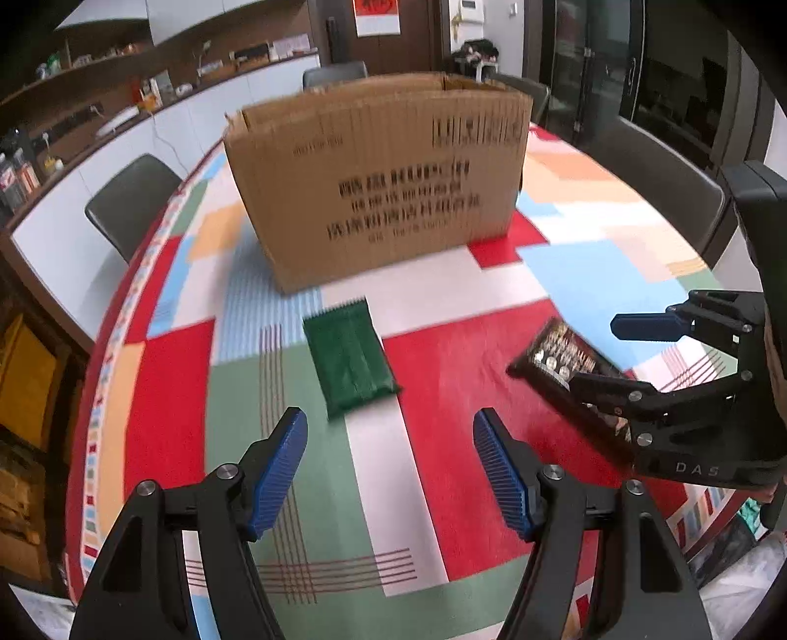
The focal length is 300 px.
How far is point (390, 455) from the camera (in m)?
0.18
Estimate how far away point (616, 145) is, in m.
0.45
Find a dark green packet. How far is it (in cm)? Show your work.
Location: (350, 363)
Edge pixels: (316, 369), (380, 344)
Span in pixels = √((380 - 316)² + (369 - 344)²) = 69 px
True span ≈ 4.9 cm
Distance = focal length × true span / span in pixels = 300 × 4.9 / 69 = 21.3 cm
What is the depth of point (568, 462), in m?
0.16
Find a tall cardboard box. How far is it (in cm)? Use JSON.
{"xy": [375, 172], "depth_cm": 19.0}
